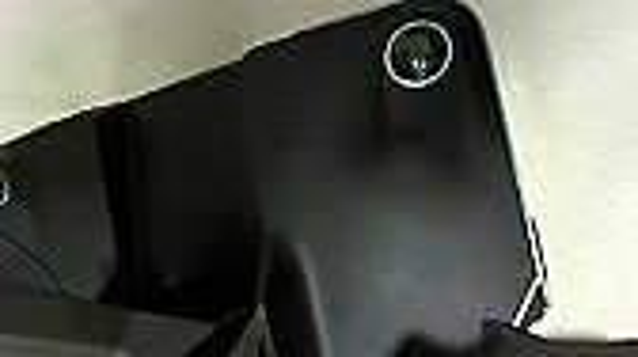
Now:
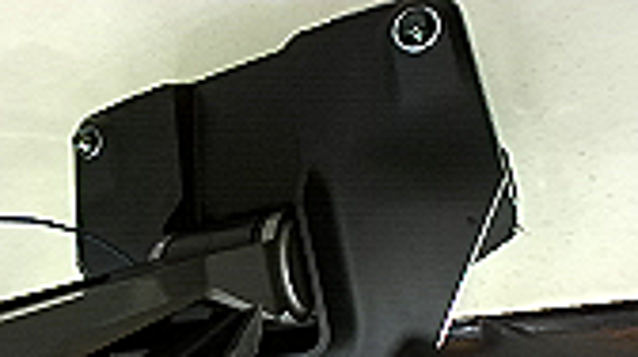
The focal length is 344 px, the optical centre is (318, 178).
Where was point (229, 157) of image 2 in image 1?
[175, 206]
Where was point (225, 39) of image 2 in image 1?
[176, 24]
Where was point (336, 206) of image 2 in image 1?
[309, 298]
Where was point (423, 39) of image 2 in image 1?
[428, 73]
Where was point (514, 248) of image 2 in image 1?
hidden
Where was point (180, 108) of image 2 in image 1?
[106, 139]
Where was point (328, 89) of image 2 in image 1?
[297, 133]
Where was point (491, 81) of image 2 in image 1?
[501, 88]
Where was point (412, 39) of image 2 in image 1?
[411, 71]
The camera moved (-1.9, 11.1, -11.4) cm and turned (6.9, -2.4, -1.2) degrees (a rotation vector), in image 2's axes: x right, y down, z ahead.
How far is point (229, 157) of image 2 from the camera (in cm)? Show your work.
Match in image 1: (175, 206)
Lens distortion: small
With the camera's turn undone = (175, 206) rotated by (-6.9, 2.4, 1.2) degrees = (188, 245)
Shift in y = 245 - 157 = 88 px
Pixels from centre = 245 - 178 = 67 px
Depth = (focal length * move down - pixels from centre * move ahead) / shift = (344 * 11.1 - 67 * (-11.4)) / 88 = (3818.4 - (-763.8)) / 88 = 4582.2 / 88 = 52.1 cm
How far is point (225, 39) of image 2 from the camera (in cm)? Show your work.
Match in image 1: (176, 24)
Lens distortion: small
With the camera's turn undone = (176, 24) rotated by (-6.9, 2.4, 1.2) degrees = (201, 71)
Shift in y = 71 - 39 = 32 px
Pixels from centre = 71 - 178 = -107 px
Depth = (focal length * move down - pixels from centre * move ahead) / shift = (344 * 11.1 - (-107) * (-11.4)) / 32 = (3818.4 - 1219.8) / 32 = 2598.6 / 32 = 81.2 cm
